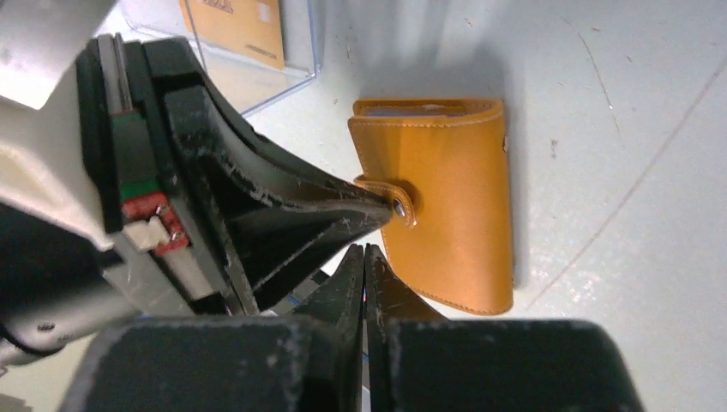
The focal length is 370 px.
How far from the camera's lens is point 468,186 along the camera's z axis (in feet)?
0.50

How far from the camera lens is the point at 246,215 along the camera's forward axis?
0.386 feet

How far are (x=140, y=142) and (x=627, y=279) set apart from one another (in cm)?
17.6

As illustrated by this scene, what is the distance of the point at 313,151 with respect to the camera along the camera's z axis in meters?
0.23

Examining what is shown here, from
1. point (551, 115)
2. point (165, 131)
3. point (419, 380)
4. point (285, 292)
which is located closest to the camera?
point (419, 380)

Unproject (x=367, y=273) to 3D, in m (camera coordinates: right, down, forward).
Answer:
(0.000, 0.019, 0.108)

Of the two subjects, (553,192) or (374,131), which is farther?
(374,131)

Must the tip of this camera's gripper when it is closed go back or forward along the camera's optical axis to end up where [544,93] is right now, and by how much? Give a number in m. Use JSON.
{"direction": "back", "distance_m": 0.019}

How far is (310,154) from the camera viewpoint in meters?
0.23

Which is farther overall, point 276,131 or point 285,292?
point 276,131

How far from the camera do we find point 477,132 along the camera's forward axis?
0.14 metres

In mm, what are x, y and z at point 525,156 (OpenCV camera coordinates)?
(64, -21, 148)

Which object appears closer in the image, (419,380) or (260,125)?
(419,380)

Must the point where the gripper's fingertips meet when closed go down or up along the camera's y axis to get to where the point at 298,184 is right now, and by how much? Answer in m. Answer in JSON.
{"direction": "up", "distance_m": 0.026}

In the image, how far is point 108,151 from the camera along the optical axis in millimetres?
79

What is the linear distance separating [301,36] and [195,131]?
120 mm

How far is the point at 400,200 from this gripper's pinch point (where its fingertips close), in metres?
0.04

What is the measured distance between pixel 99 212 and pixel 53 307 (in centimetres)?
4.4

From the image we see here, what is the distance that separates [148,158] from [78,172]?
0.01m

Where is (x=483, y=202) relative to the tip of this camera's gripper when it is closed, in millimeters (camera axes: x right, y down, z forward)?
(50, -19, 5)

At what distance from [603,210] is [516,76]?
0.201 feet

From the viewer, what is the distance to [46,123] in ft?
0.21

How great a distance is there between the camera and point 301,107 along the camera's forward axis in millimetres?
213

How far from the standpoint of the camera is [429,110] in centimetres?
15.6

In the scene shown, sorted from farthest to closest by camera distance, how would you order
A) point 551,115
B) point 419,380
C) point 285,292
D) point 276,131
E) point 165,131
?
point 276,131 → point 285,292 → point 551,115 → point 165,131 → point 419,380

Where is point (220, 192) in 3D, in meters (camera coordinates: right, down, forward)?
(-0.040, -0.004, 0.101)

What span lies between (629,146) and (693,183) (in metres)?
0.02
